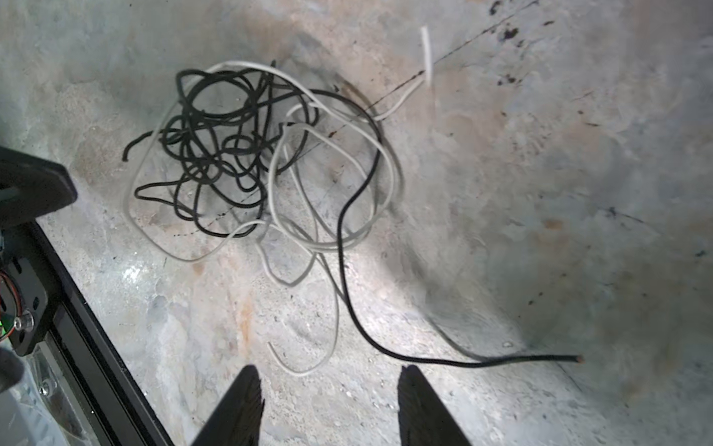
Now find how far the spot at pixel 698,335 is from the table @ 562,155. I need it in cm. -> 6.4 cm or so.
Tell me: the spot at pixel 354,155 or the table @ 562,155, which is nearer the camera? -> The table @ 562,155 sits closer.
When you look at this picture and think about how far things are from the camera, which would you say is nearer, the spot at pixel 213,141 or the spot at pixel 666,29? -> Pretty sure it's the spot at pixel 666,29.
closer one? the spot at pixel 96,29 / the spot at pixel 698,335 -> That would be the spot at pixel 698,335.
